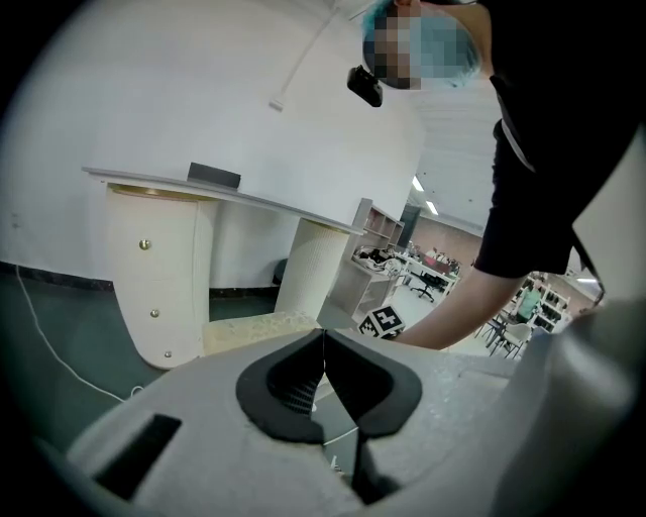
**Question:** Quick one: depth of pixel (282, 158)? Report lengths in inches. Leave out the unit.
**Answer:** 33.2

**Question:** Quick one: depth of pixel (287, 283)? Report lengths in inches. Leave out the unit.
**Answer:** 32.5

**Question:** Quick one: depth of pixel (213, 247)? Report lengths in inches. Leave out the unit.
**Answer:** 32.4

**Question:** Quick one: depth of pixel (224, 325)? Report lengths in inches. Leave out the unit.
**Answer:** 13.6

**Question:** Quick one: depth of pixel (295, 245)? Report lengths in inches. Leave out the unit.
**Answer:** 30.7

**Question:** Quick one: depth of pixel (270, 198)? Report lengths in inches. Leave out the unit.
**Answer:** 35.8

